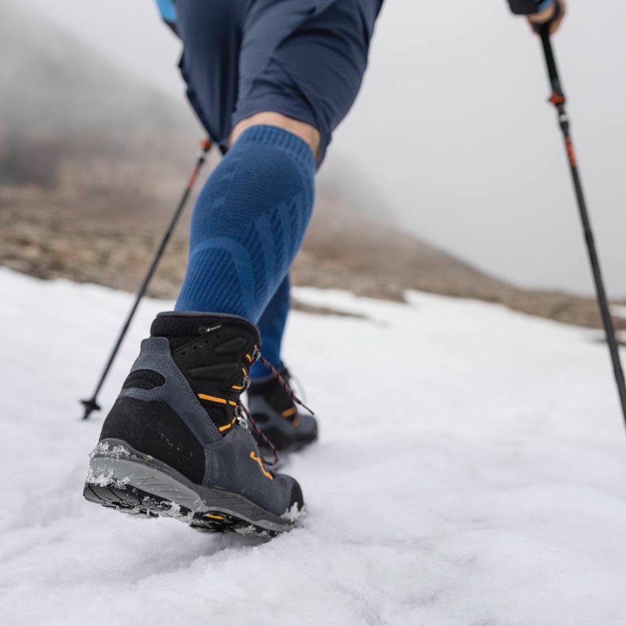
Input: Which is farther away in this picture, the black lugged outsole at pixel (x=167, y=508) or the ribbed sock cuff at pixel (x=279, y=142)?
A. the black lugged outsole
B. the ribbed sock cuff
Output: B
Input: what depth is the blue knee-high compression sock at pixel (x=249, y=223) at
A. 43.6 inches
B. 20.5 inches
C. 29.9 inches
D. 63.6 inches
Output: C
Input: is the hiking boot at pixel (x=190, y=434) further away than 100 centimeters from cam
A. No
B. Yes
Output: A
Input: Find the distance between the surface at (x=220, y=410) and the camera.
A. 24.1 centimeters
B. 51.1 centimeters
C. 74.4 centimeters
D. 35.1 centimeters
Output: C
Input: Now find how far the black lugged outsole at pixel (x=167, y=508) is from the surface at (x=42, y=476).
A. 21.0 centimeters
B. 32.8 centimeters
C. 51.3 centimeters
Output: B
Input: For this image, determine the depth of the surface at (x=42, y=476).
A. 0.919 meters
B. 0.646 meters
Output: A
